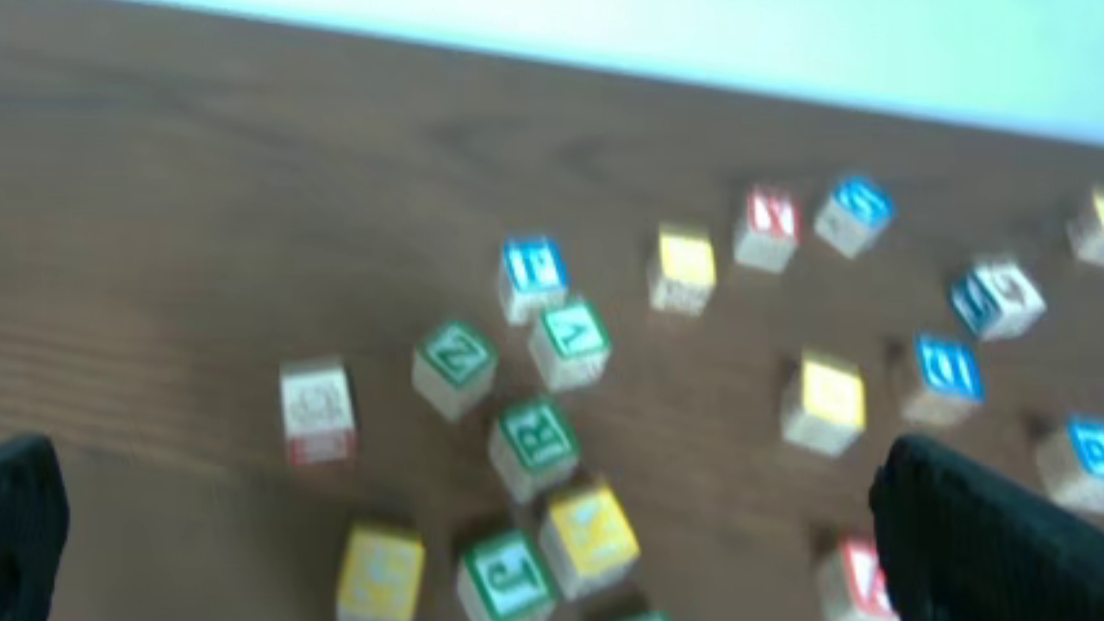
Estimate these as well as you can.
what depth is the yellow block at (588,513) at Approx. 36.3 cm.
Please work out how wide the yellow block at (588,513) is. Approx. 3.0 cm.
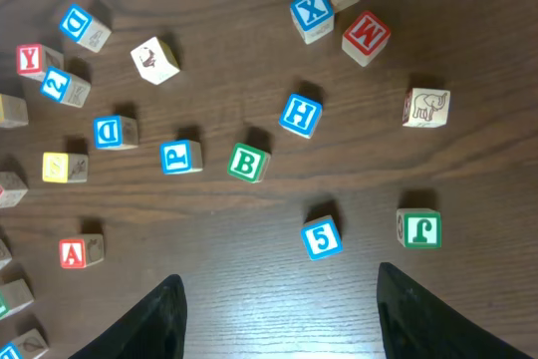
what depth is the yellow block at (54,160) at Approx. 33.3 cm.
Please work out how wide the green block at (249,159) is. Approx. 3.4 cm.
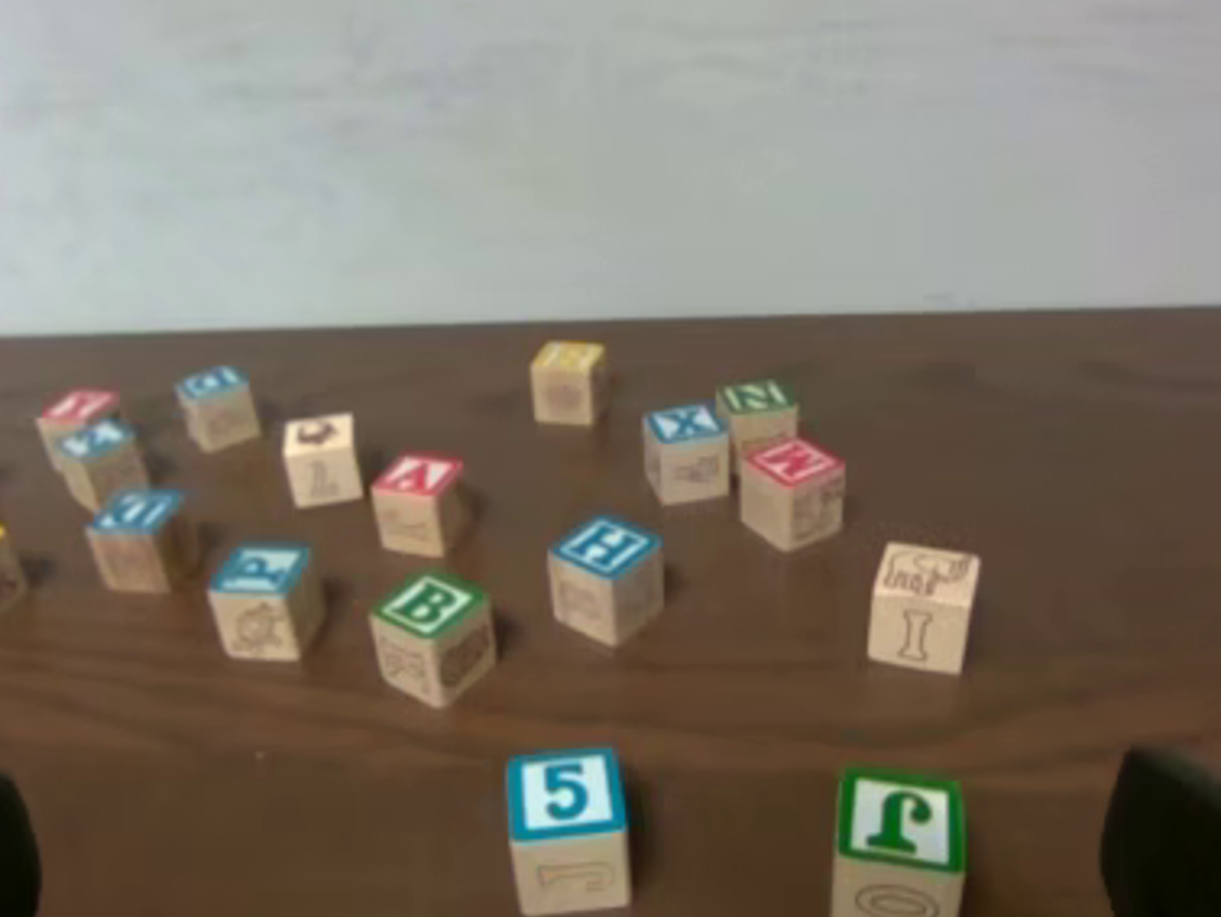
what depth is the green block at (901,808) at Approx. 26.4 cm.
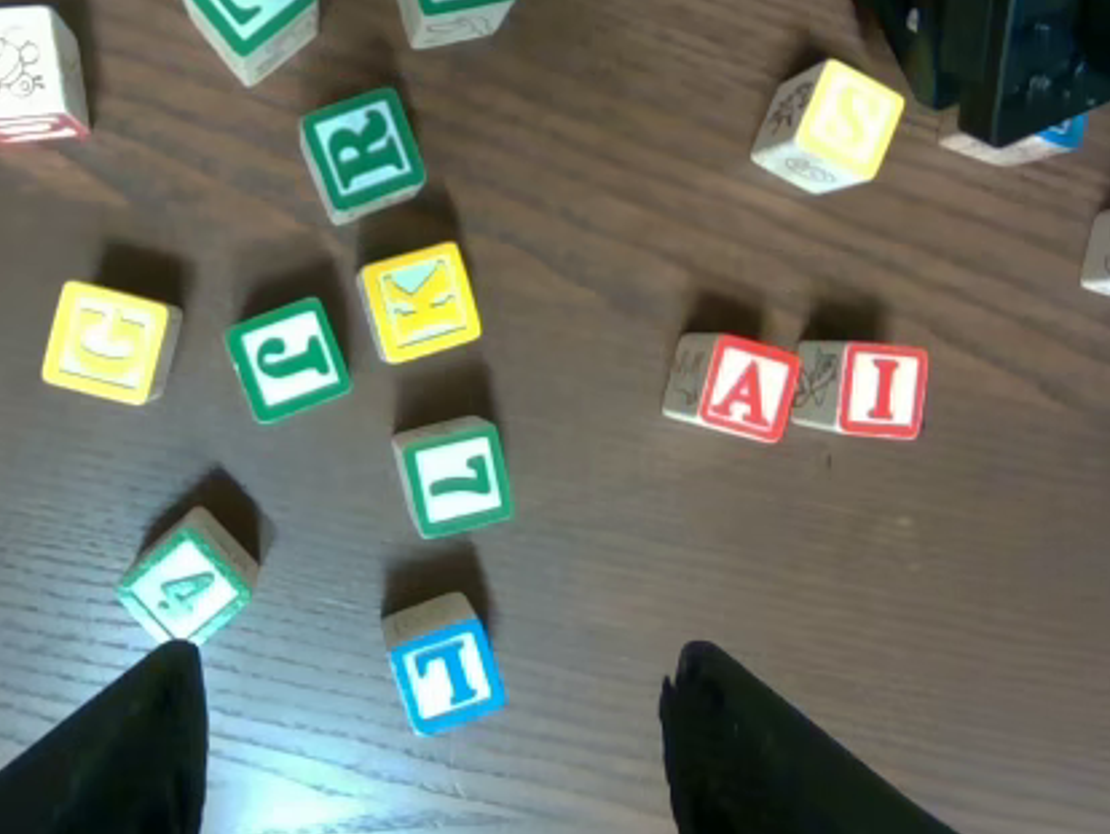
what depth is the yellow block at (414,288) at Approx. 25.8 cm.
